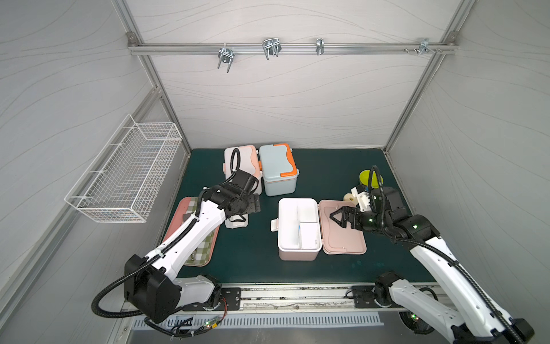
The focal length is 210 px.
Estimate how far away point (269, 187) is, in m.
0.998
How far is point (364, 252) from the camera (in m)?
0.760
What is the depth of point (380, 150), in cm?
125.6
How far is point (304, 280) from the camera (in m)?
0.798
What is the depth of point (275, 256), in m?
0.844
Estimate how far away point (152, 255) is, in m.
0.421
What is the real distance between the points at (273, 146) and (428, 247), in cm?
74.4
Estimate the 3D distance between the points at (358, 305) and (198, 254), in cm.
63.1
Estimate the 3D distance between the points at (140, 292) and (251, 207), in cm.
36.3
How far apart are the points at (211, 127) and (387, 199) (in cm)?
94.6
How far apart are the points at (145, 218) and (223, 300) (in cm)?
40.0
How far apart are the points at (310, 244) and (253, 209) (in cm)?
25.5
